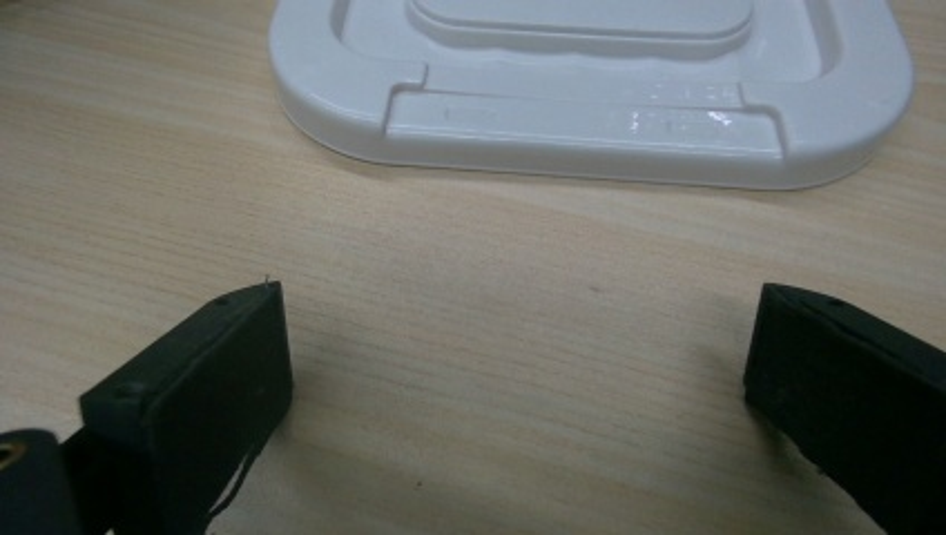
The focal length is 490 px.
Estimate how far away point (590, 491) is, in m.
0.089
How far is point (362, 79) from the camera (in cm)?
12.0
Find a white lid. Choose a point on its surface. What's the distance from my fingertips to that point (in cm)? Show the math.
Where the fingertips would meet: at (510, 304), depth ≈ 11.2 cm
White lid: at (744, 94), depth ≈ 11.7 cm
Ahead = object depth - fingertip depth = 11.7 - 11.2 = 0.5 cm
Right of the fingertips ≈ 5.8 cm
Down from the fingertips ≈ -5.1 cm
Straight-line distance = √(ahead² + right² + down²) = √(0.5² + 5.8² + (-5.1)²) = 7.7 cm
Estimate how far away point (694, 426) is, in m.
0.094
